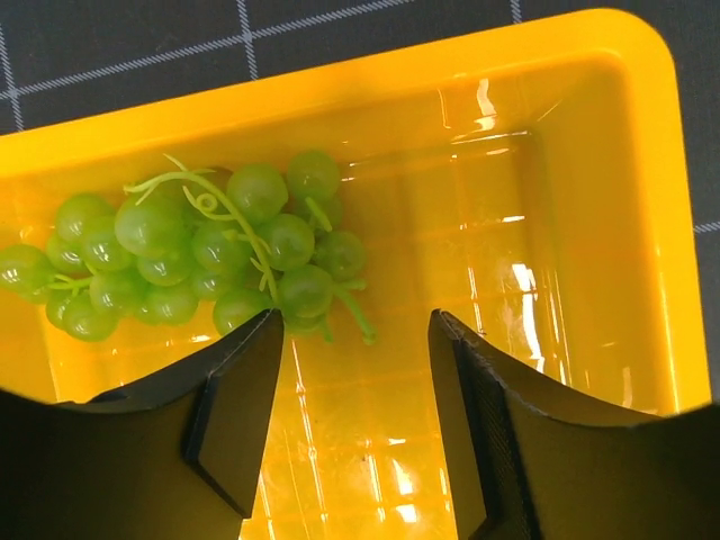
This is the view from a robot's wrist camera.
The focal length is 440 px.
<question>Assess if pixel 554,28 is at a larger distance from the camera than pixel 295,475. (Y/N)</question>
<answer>N</answer>
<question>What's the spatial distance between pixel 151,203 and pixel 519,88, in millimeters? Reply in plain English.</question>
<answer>roughly 115 mm</answer>
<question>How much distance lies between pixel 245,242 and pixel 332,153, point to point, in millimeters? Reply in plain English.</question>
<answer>Somewhere around 42 mm.</answer>
